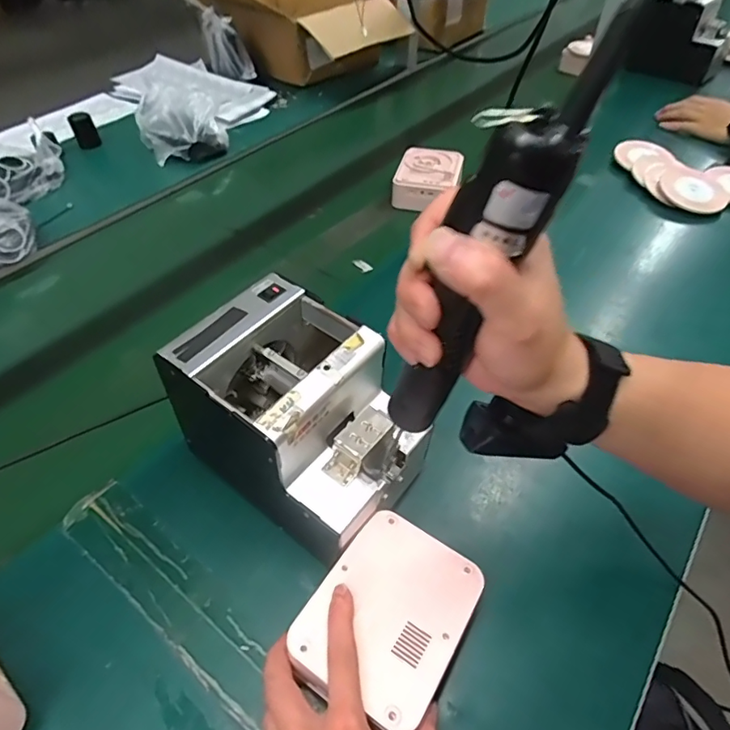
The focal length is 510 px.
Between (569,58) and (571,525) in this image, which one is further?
(569,58)

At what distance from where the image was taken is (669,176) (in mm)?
807

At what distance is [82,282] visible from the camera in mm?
790

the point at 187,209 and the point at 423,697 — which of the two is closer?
the point at 423,697

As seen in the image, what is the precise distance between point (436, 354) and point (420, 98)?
123.0 centimetres

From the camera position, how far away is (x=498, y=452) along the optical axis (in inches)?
13.55

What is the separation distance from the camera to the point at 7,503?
0.461 metres

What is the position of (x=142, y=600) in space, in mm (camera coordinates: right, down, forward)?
(-174, 185, 401)

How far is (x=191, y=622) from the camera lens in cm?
39.3

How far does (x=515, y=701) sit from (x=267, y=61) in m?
1.186

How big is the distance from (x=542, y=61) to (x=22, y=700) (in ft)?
4.704

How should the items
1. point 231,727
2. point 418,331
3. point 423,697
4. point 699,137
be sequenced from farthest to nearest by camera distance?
point 699,137 > point 231,727 > point 423,697 > point 418,331

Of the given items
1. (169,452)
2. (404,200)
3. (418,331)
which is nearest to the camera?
(418,331)

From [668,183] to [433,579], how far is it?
28.88 inches

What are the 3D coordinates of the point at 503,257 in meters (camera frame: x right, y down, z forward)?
(0.060, -0.046, 0.220)

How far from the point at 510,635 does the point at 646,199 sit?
0.695m

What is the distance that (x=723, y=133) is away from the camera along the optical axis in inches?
36.02

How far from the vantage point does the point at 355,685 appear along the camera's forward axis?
304 mm

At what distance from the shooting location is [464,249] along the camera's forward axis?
0.721 ft

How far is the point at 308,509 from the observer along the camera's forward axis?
372 mm

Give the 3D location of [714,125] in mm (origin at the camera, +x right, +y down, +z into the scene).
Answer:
(633, -435, 925)

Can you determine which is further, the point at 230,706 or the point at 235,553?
the point at 235,553

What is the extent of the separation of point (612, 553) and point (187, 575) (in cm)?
36.0
